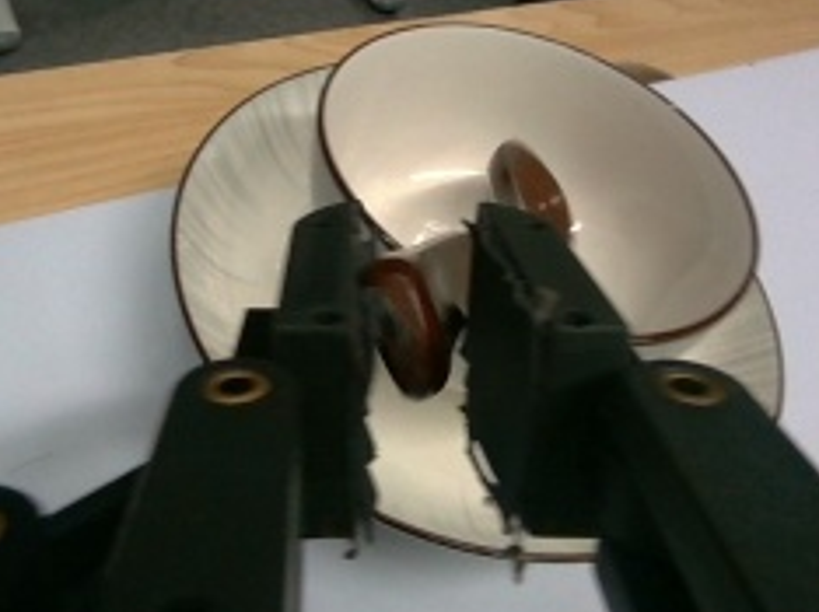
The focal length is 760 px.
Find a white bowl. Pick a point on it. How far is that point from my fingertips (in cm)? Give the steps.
Where the fingertips would meet: pixel (411, 295), depth ≈ 11.4 cm
White bowl: pixel (453, 89), depth ≈ 22.7 cm
Forward = object depth - fingertip depth = 22.7 - 11.4 = 11.3 cm
Right of the fingertips ≈ 2.2 cm
Down from the fingertips ≈ -5.4 cm
Straight-line distance = √(forward² + right² + down²) = √(11.3² + 2.2² + (-5.4)²) = 12.7 cm
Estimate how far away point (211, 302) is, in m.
0.201
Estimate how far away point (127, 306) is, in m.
0.224
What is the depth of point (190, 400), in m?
0.069
